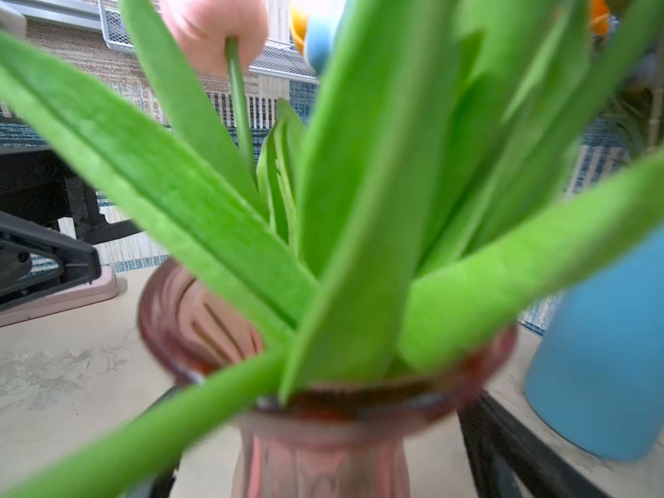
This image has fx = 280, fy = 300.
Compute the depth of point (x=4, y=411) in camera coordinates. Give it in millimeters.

266 mm.

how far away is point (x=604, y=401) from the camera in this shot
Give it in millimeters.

Around 244 mm.

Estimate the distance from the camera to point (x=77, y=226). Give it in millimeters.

The depth is 199 mm.

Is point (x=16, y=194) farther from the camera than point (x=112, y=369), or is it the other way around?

Point (x=112, y=369) lies farther out.

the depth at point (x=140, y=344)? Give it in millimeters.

Somewhere near 357 mm.

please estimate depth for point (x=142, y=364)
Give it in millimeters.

327 mm or so.

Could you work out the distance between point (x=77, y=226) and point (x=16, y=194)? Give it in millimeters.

38 mm

